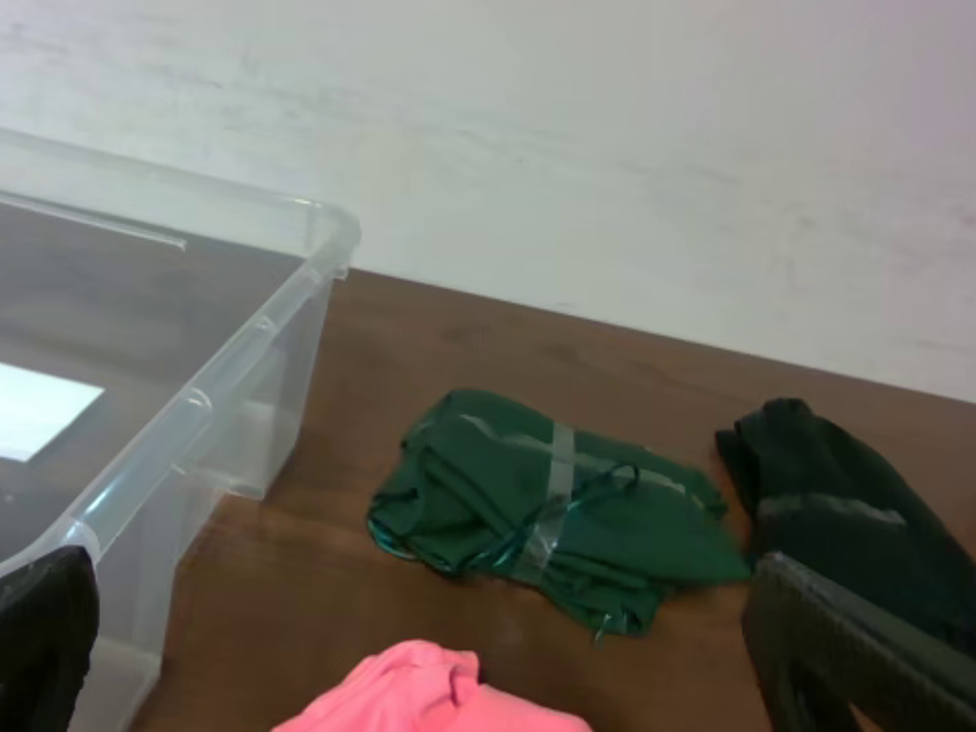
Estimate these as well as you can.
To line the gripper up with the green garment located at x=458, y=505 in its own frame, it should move 2 centimeters right and 12 centimeters down.
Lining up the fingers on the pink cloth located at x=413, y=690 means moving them 0 centimeters left and 13 centimeters down.
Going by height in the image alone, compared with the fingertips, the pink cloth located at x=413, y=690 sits lower.
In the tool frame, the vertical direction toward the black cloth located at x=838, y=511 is down.
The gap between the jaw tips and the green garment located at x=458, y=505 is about 22 centimeters.
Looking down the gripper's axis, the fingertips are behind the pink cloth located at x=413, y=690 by 9 centimeters.
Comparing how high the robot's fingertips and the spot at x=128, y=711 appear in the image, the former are higher.
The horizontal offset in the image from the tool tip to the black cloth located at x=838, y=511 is 23 centimeters right.
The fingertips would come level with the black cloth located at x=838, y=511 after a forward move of 23 centimeters.
